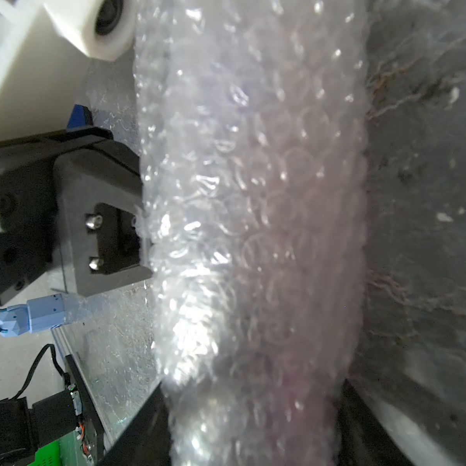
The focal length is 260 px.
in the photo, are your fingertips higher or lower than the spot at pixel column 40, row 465 The fingertips are higher in the photo.
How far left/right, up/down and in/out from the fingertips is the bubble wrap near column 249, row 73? Approximately 0.3 cm to the left, 9.1 cm up and 0.0 cm forward.
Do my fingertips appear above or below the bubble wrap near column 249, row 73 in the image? In the image, the fingertips are below the bubble wrap near column 249, row 73.
